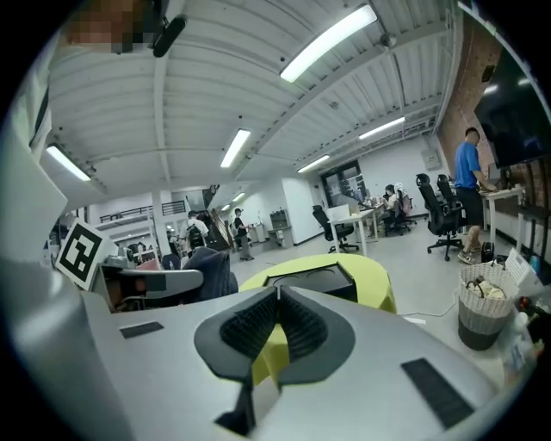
Estimate the distance between the camera and the spot at (298, 226). Answer in metres. No need to be exact. Reply in plain English. It's roughly 4.6 metres from the lens.
I want to know how far the spot at (290, 242) is from the camera. Answer in metres. No need to be exact. Reply in plain English. It's about 4.4 metres away.
Now find how far the spot at (298, 226) is from the spot at (339, 280). Answer in metres. No need to be exact. Reply in plain English. Around 4.3 metres, point to point.
Tell me the distance from the viewpoint to the spot at (235, 121). Answer in metres. No need to be exact. Reply in plain English. 2.0 metres, roughly.
2 metres — is the spot at (374, 133) closer than that to the camera? (yes/no) No.
Has the spot at (214, 168) got more than 2 metres of space between it and the camera? (yes/no) Yes.
What's the 3D distance the spot at (235, 121) to the spot at (290, 242)? Answer in metres. No need to be exact. Reply in plain English. Around 3.7 metres, point to point.
From this vantage point, how far off is the spot at (186, 119)? Answer in metres. No need to be exact. Reply in plain English. Depth: 1.5 metres.
